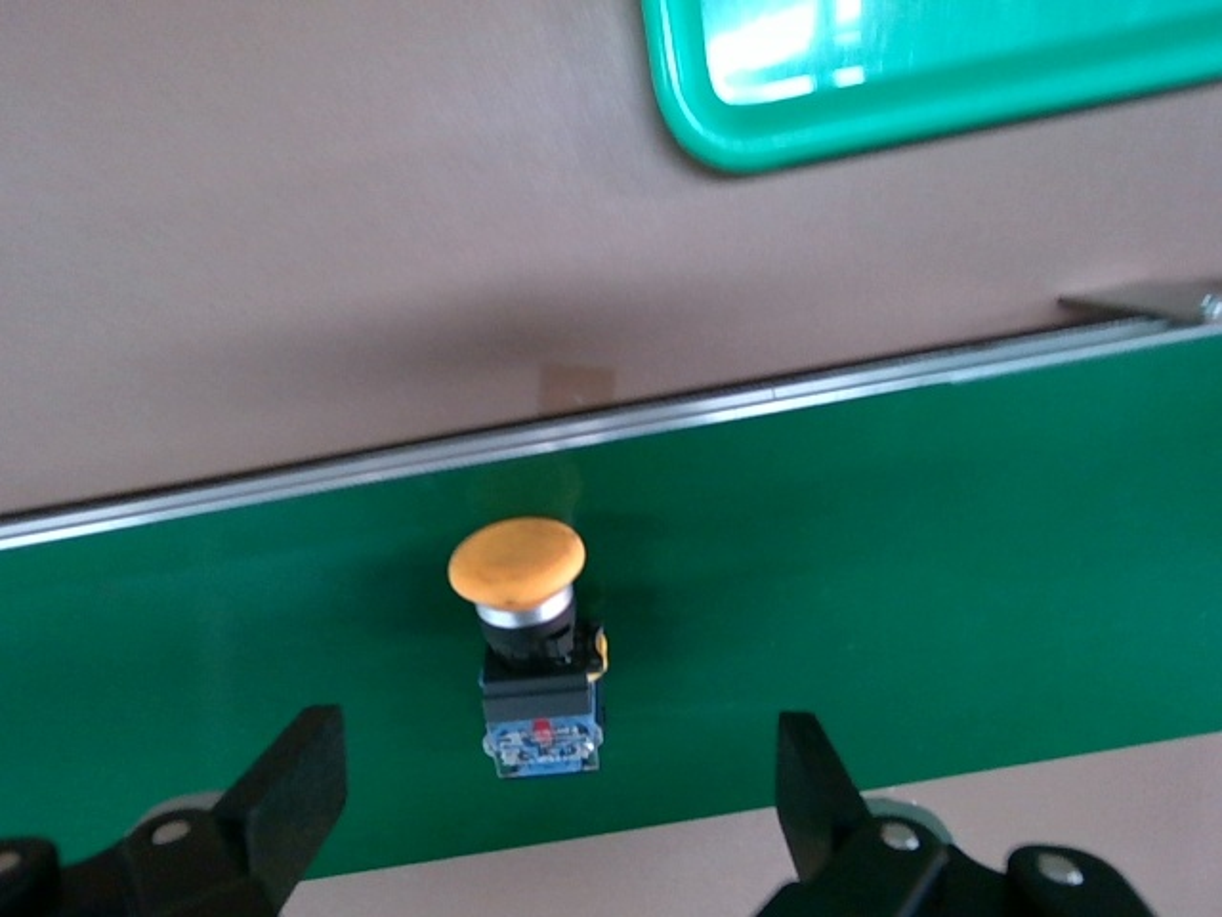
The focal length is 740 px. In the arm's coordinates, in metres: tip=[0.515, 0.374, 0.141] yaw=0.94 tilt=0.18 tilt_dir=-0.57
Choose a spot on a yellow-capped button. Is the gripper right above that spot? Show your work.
Yellow-capped button: at (516, 562)
Going straight down, the gripper lands at: (574, 615)
Error right in the image ≈ -0.017 m
Error up in the image ≈ 0.016 m
Image right, in the arm's axes = (cos(yaw), sin(yaw)) = (cos(0.94), sin(0.94)) = (0.590, 0.808)
Image up, in the arm's axes = (-sin(yaw), cos(yaw)) = (-0.808, 0.590)
Move = error right × image right + error up × image up = -0.017 × (0.590, 0.808) + 0.016 × (-0.808, 0.590) = (-0.023, -0.004) m
New position = tip + move = (0.515, 0.374) + (-0.023, -0.004) = (0.492, 0.370) m
Length of the move = √((-0.023)² + (-0.004)²) = 0.023 m
Lined up (within 0.02 m)? 0.023 ≥ 0.02, so no
